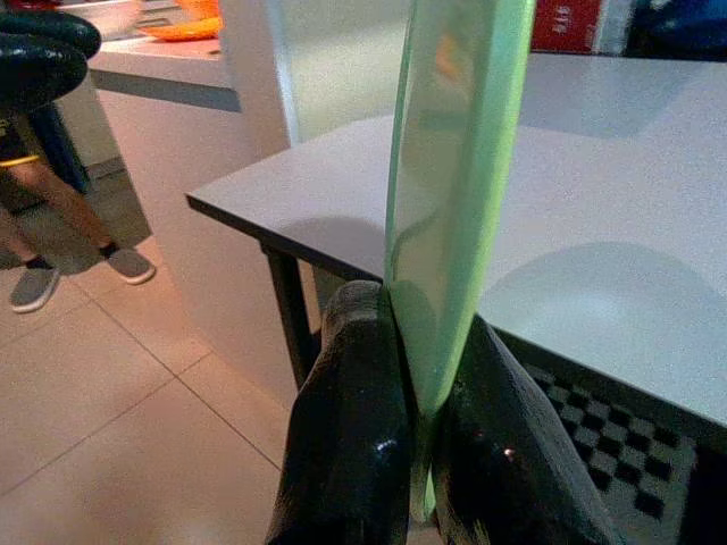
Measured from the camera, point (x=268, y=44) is 20.1 in away.
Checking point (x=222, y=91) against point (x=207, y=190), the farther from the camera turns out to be point (x=222, y=91).
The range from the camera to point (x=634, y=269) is 10.9 in.
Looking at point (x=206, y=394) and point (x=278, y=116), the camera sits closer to point (x=278, y=116).
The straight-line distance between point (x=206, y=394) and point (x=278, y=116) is 31.8 in.
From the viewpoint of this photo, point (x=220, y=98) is 25.5 in away.
